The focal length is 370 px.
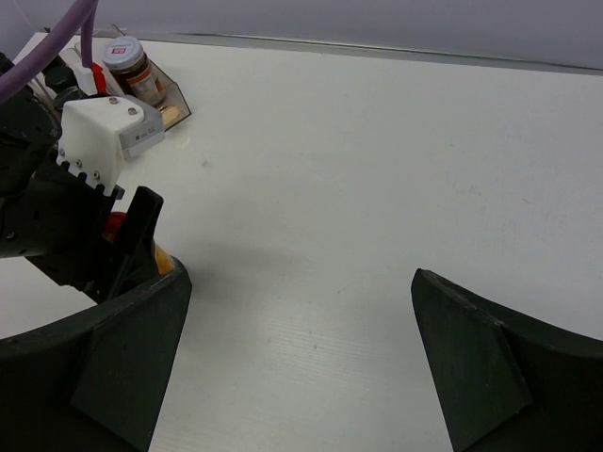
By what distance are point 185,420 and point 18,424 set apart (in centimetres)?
37.5

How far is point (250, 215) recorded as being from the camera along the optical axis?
0.498 metres

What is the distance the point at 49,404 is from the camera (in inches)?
2.72

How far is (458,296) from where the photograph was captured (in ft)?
0.352

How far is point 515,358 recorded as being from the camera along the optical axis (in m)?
0.075

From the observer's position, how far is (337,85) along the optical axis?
594 millimetres

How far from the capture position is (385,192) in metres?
0.493

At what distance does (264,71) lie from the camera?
24.67 inches

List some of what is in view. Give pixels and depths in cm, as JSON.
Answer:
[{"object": "white-lidded jar", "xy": [127, 64], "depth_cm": 53.2}]

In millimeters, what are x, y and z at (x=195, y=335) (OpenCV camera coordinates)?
(-120, 129, 430)

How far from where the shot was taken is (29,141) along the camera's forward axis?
0.626 feet

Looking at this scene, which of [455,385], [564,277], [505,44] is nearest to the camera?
[455,385]

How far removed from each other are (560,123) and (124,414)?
24.33 inches

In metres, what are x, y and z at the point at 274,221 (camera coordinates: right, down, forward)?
(-0.031, -0.004, 0.489)

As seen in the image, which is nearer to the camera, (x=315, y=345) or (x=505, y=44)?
(x=315, y=345)

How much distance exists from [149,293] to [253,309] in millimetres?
334

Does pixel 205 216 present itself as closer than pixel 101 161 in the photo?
No

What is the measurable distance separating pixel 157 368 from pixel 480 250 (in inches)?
16.43
